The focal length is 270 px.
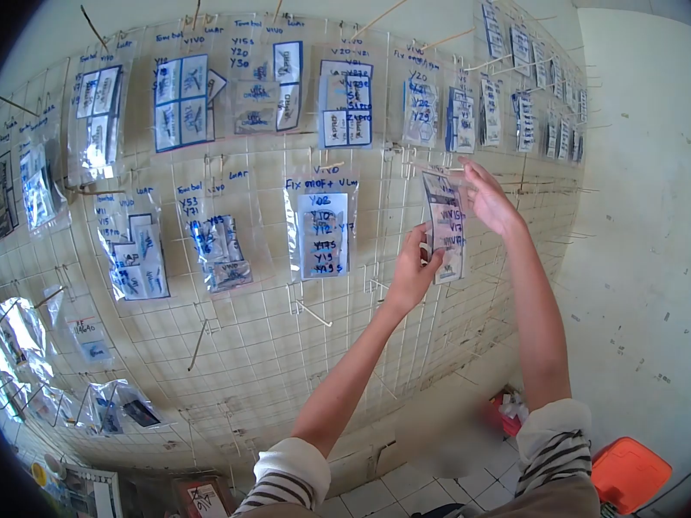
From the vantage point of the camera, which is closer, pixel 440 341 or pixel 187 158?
pixel 187 158

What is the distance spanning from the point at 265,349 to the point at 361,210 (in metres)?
0.360

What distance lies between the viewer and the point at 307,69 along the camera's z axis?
1.028 feet

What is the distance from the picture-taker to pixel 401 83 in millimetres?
389

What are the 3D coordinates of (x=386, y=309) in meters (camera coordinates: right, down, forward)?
(0.051, 0.064, 0.328)

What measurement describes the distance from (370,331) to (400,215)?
0.945ft

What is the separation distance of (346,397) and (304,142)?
1.224 feet

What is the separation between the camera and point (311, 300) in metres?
0.531

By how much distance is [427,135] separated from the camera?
0.447 metres

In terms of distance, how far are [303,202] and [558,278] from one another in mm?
1539

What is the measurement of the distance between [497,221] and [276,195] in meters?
0.343

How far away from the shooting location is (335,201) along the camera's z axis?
421mm

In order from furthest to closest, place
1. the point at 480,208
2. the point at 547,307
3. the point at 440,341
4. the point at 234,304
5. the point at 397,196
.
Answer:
the point at 440,341 → the point at 397,196 → the point at 234,304 → the point at 480,208 → the point at 547,307

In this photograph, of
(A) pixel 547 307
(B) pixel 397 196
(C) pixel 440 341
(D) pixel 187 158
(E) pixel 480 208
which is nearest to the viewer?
(A) pixel 547 307

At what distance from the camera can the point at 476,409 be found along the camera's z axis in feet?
4.217

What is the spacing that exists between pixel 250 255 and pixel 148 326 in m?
0.249

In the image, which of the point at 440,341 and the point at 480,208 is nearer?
the point at 480,208

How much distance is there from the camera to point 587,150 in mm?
834

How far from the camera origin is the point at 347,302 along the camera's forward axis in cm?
56.4

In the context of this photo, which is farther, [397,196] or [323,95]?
[397,196]

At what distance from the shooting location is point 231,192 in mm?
364

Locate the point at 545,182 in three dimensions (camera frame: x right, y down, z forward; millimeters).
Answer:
(740, -281, 751)

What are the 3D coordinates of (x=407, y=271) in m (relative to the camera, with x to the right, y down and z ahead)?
(0.079, 0.016, 0.335)
